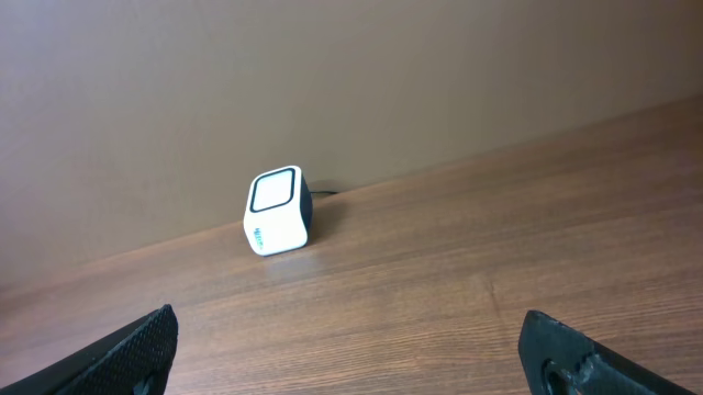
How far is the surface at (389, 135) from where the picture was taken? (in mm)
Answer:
598 mm
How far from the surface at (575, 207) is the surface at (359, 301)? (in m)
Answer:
0.265 m
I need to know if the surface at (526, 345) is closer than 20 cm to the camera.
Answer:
yep
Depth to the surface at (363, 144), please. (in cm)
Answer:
60.7 cm
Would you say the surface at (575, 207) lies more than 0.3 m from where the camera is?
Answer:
yep
